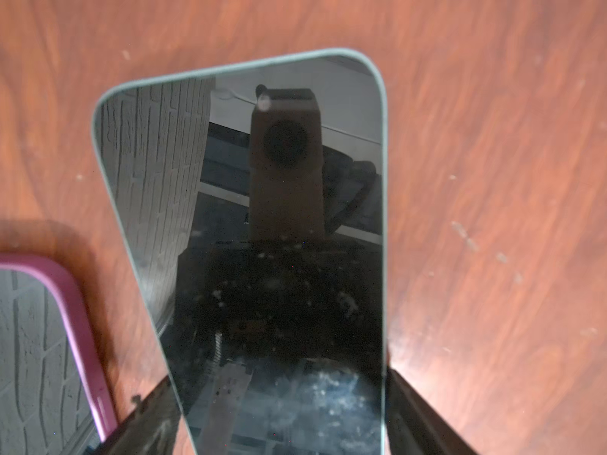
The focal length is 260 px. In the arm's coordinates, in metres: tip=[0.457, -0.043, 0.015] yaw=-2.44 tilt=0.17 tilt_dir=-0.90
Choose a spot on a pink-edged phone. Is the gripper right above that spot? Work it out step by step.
Pink-edged phone: at (3, 355)
Where the gripper would land: (283, 378)
Gap right in the picture ≈ -0.104 m
Gap up in the picture ≈ 0.009 m
Picture right, in the arm's axes = (cos(yaw), sin(yaw)) = (cos(-2.44), sin(-2.44)) = (-0.764, -0.645)
Picture up, in the arm's axes = (-sin(yaw), cos(yaw)) = (0.645, -0.764)
Move = gap right × picture right + gap up × picture up = -0.104 × (-0.764, -0.645) + 0.009 × (0.645, -0.764) = (0.085, 0.060) m
New position = tip + move = (0.457, -0.043) + (0.085, 0.060) = (0.542, 0.017) m
Distance to move = √(0.085² + 0.060²) = 0.104 m
Lined up (within 0.02 m)? 0.104 ≥ 0.02, so no
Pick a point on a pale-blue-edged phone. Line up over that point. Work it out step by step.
Pale-blue-edged phone: at (240, 221)
Where the gripper would land: (283, 378)
Gap right in the picture ≈ -0.013 m
Gap up in the picture ≈ 0.058 m
Picture right, in the arm's axes = (cos(yaw), sin(yaw)) = (cos(-2.44), sin(-2.44)) = (-0.764, -0.645)
Picture up, in the arm's axes = (-sin(yaw), cos(yaw)) = (0.645, -0.764)
Move = gap right × picture right + gap up × picture up = -0.013 × (-0.764, -0.645) + 0.058 × (0.645, -0.764) = (0.047, -0.036) m
New position = tip + move = (0.457, -0.043) + (0.047, -0.036) = (0.504, -0.079) m
Distance to move = √(0.047² + (-0.036)²) = 0.059 m
Lined up before the move (within 0.02 m)? 0.059 ≥ 0.02, so no
